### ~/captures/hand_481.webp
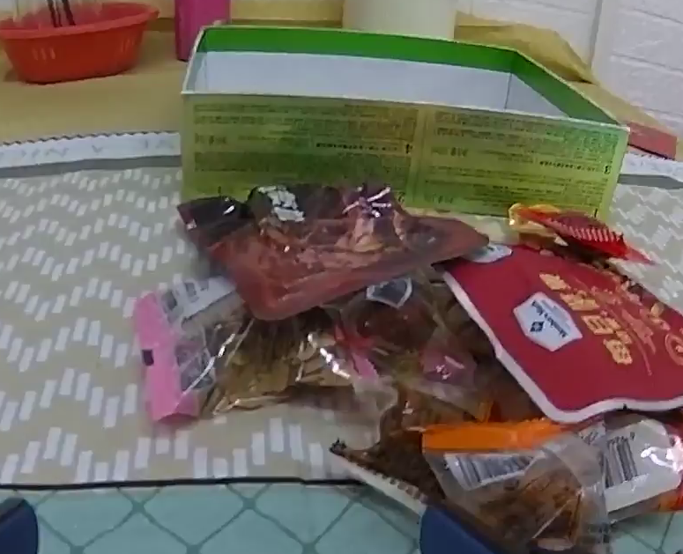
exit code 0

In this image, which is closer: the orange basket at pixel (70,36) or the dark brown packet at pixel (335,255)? the dark brown packet
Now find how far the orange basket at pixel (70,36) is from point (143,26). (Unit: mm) 83 millimeters
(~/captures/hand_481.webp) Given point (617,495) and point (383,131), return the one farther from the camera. point (383,131)
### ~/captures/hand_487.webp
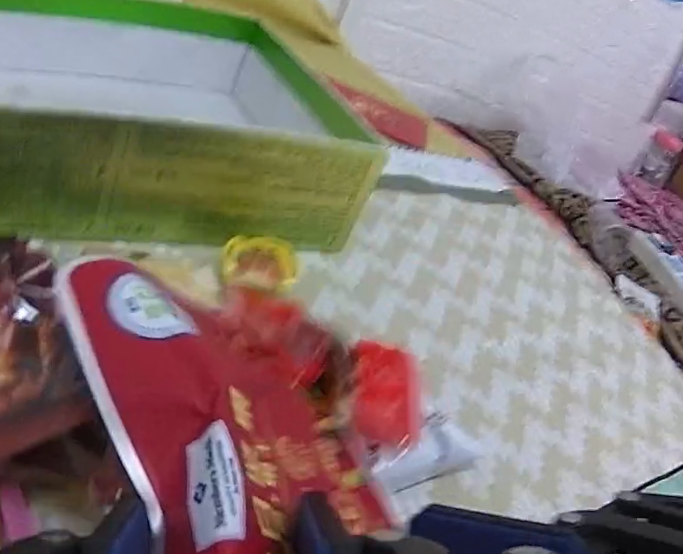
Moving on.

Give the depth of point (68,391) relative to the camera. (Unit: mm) 173 millimeters
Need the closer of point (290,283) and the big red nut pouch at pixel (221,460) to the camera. the big red nut pouch at pixel (221,460)
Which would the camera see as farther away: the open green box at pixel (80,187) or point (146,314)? the open green box at pixel (80,187)
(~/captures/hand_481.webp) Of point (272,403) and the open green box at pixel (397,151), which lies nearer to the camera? point (272,403)
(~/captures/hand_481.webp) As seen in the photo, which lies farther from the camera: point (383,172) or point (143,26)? point (143,26)
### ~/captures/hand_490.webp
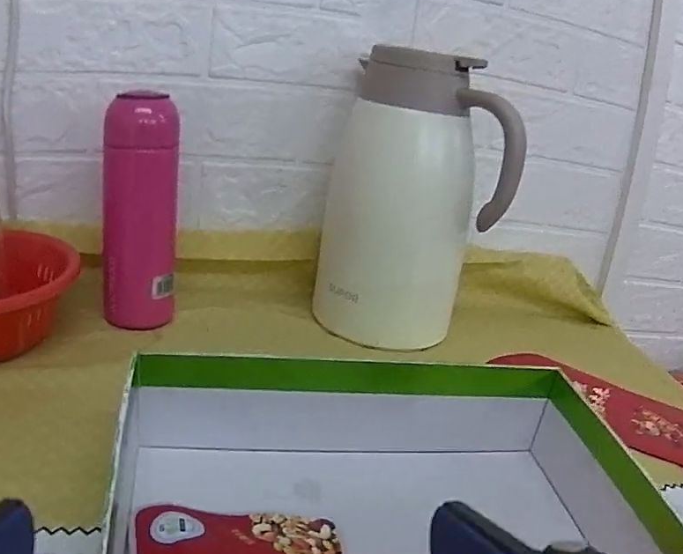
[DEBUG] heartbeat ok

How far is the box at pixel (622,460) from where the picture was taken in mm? 347 millimeters
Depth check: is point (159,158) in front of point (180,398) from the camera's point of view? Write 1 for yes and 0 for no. 0
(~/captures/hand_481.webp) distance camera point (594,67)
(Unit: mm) 882 millimeters
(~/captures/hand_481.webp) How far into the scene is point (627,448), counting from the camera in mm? 191 millimeters
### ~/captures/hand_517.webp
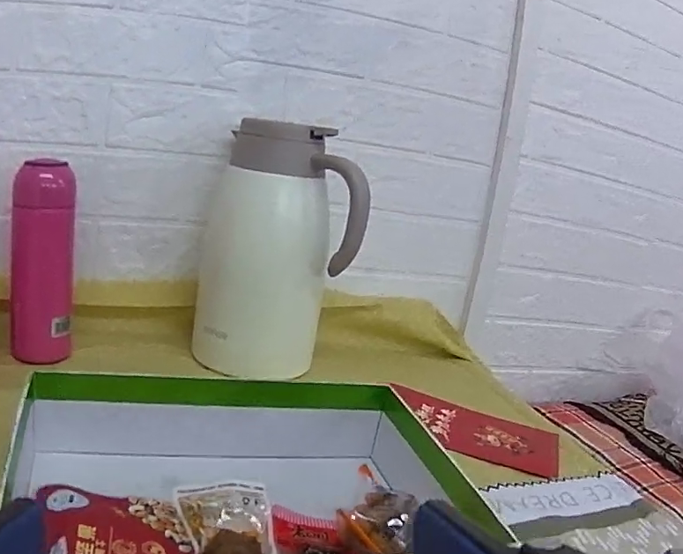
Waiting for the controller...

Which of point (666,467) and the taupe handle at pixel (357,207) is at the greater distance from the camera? point (666,467)
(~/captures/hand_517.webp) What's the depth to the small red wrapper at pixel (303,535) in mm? 393 millimeters
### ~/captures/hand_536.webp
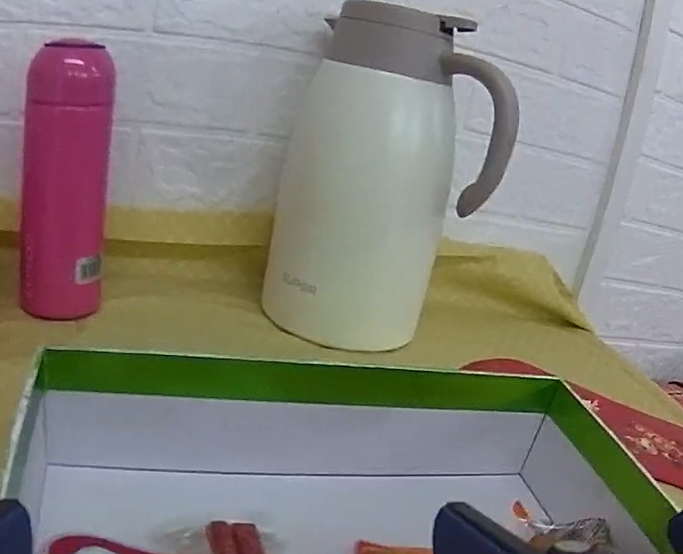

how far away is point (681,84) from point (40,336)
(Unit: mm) 709 millimeters
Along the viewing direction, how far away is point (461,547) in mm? 125 millimeters
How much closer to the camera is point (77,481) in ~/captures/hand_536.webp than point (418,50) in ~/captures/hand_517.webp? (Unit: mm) 472 millimeters
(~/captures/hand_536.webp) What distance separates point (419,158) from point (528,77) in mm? 221 millimeters
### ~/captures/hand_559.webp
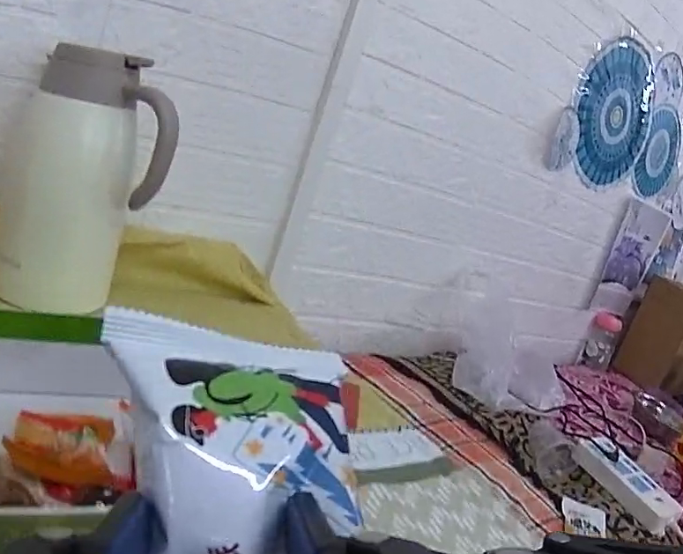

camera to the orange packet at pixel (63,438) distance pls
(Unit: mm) 371 millimeters
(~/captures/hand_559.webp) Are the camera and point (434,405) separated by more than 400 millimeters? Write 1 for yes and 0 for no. 1
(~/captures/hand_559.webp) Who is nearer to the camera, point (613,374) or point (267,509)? point (267,509)
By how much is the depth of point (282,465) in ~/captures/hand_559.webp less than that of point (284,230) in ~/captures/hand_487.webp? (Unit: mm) 196 millimeters
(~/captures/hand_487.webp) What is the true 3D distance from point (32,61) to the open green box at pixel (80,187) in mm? 205 millimeters
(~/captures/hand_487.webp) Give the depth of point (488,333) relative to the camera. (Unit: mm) 380 millimeters
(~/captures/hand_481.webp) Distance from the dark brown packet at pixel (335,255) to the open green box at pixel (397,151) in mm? 134 millimeters
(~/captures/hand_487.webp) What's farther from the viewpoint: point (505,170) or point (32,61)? point (505,170)
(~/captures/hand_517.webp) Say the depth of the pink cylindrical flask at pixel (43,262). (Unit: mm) 578 millimeters
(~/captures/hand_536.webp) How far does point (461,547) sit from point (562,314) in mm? 578 millimeters
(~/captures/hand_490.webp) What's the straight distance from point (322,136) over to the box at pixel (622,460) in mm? 407 millimeters
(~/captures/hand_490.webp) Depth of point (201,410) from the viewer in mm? 386 millimeters
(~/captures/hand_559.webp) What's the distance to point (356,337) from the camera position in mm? 1036 millimeters
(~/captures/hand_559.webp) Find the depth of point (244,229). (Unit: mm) 841 millimeters
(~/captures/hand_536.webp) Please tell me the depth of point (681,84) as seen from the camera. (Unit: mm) 669 millimeters
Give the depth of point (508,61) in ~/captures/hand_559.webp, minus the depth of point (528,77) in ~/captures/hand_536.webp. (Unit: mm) 387 millimeters
